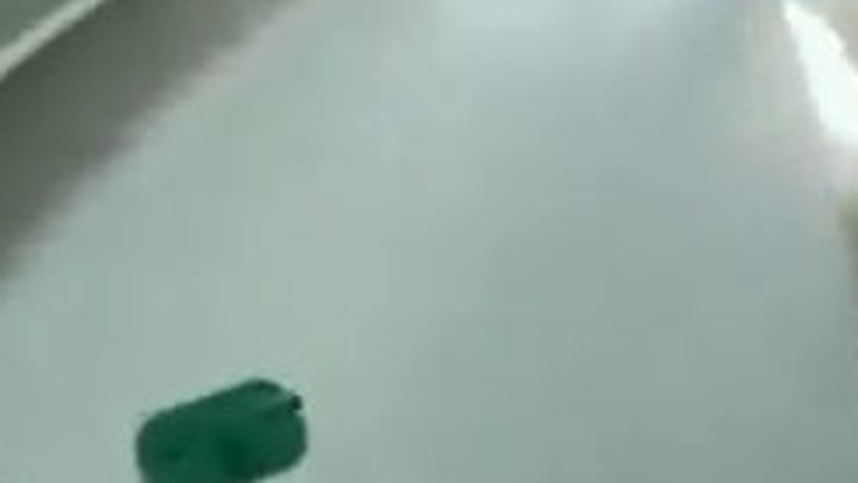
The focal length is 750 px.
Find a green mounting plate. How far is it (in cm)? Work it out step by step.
Pixel: (236, 435)
Opposite edges: (143, 470), (301, 414)
Size in pixels = √((301 - 143)² + (470 - 414)²) = 168 px
Real size ≈ 4.3 cm
Distance = focal length · real size / size in pixels = 750 · 4.3 / 168 = 19.2 cm
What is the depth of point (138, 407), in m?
0.20
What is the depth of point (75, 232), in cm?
23.2
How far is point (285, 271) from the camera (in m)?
0.23
